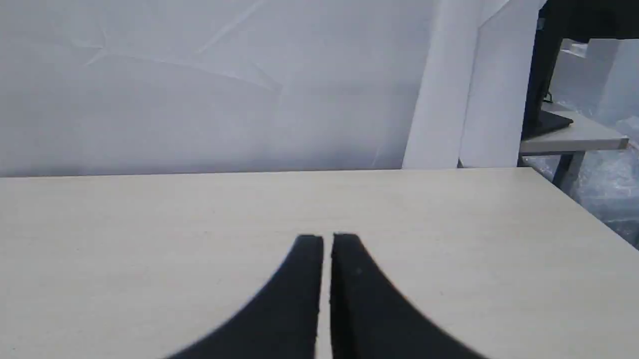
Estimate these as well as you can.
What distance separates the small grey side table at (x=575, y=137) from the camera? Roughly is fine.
96 centimeters
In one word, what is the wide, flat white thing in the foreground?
Table
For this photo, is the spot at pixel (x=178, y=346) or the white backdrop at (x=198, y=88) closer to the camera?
the spot at pixel (x=178, y=346)
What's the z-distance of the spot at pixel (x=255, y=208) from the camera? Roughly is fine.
62 centimeters
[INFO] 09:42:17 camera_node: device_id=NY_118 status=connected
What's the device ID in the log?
NY_118
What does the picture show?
A black two-fingered gripper is over a bare white table, with a white backdrop behind it and a grey surface holding dark equipment at the right.
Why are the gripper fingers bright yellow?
They're black, not yellow.
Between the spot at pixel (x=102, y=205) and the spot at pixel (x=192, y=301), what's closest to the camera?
the spot at pixel (x=192, y=301)
